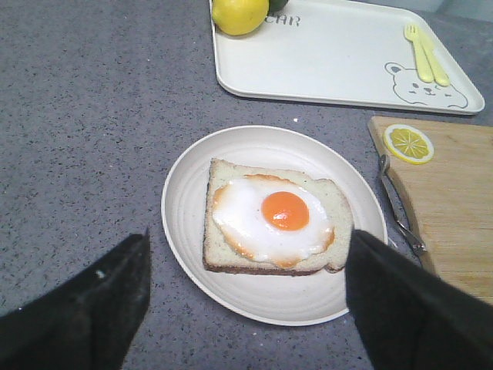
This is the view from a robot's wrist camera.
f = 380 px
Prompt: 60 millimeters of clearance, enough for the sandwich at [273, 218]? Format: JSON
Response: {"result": false}

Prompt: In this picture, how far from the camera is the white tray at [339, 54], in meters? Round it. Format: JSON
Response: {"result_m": 0.55}

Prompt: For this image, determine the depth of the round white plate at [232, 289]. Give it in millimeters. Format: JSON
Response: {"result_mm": 294}

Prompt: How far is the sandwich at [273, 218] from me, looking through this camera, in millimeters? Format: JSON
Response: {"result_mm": 316}

